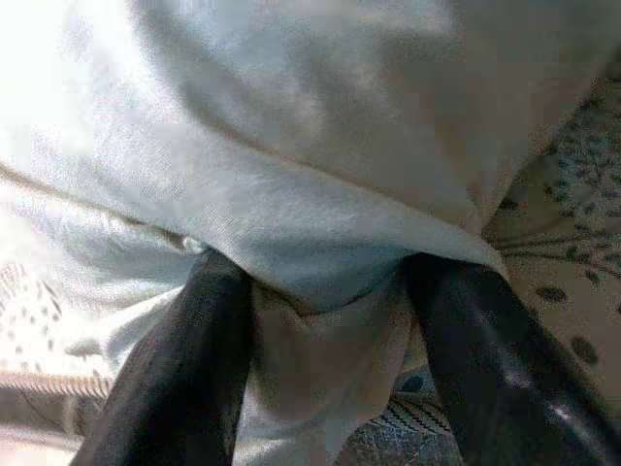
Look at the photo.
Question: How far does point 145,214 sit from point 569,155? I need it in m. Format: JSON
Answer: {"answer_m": 0.12}

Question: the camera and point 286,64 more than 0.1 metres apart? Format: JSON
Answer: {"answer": false}

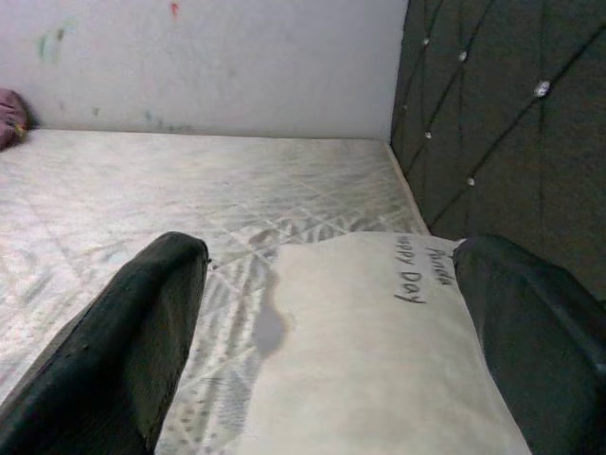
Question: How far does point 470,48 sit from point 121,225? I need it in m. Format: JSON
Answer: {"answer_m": 0.73}

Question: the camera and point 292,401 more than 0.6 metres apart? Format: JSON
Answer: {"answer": false}

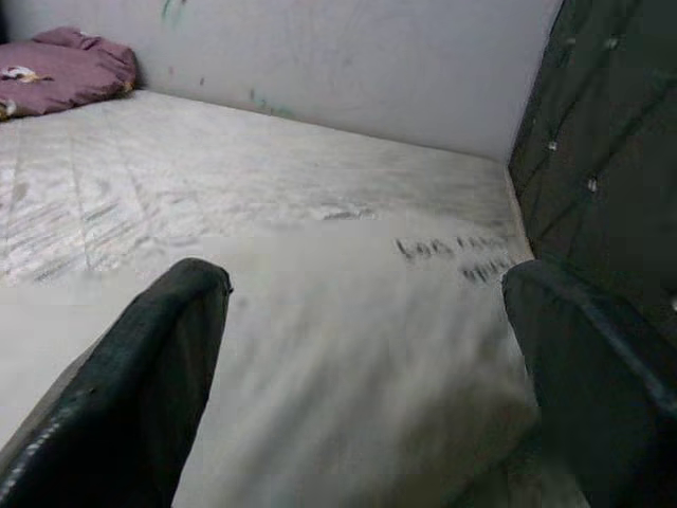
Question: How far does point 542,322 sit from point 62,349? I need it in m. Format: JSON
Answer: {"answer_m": 0.26}

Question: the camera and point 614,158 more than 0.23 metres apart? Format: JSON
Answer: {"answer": true}

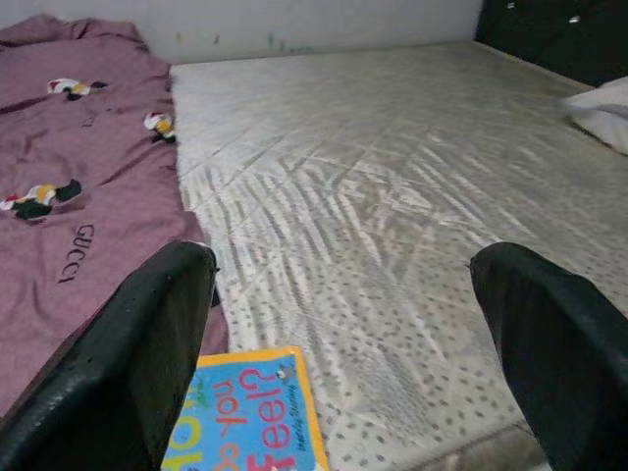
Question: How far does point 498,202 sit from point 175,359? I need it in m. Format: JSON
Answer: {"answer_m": 0.73}

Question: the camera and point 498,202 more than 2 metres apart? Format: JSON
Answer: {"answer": false}

